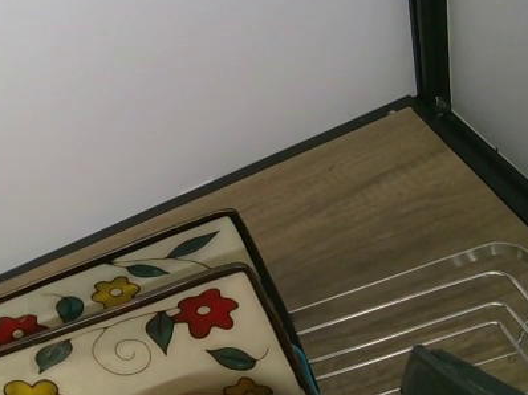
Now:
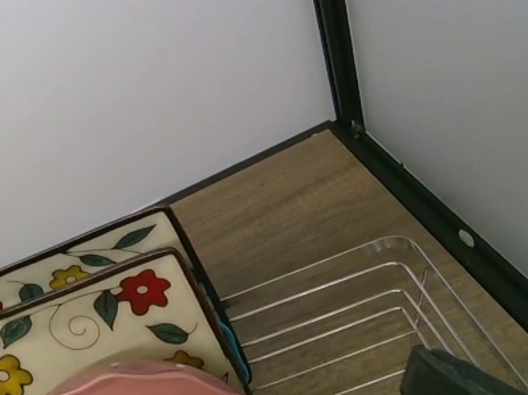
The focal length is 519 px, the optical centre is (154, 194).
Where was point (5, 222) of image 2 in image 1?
[45, 205]
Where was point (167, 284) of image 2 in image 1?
[234, 304]
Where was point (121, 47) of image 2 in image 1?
[173, 12]
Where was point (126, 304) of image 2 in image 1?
[184, 326]
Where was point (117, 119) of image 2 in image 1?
[167, 95]
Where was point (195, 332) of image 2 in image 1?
[265, 358]
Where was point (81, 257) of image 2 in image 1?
[129, 268]
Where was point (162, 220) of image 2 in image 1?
[226, 226]
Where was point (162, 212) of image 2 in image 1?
[227, 217]
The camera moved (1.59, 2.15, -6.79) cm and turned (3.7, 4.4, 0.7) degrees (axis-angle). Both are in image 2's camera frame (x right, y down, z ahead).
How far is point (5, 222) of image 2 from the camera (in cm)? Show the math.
Same point in image 1: (45, 205)
Lens distortion: small
Corrected for the turn = (45, 205) rotated by (-3.7, -4.4, -0.7) degrees = (2, 241)
Disparity in y = 241 - 222 = 19 px
Pixels from centre = 241 - 194 = 47 px
Depth = (focal length * move down - pixels from centre * move ahead) / disparity = (519 * 2.15 - 47 * (-6.79)) / 19 = (1115.85 - (-319.13)) / 19 = 1434.98 / 19 = 75.5 cm
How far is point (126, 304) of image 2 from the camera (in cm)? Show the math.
Same point in image 1: (184, 326)
Lens distortion: small
Corrected for the turn = (184, 326) rotated by (-3.7, -4.4, -0.7) degrees = (146, 362)
Disparity in y = 362 - 304 = 58 px
Pixels from centre = 362 - 194 = 168 px
Depth = (focal length * move down - pixels from centre * move ahead) / disparity = (519 * 2.15 - 168 * (-6.79)) / 58 = (1115.85 - (-1140.72)) / 58 = 2256.57 / 58 = 38.9 cm
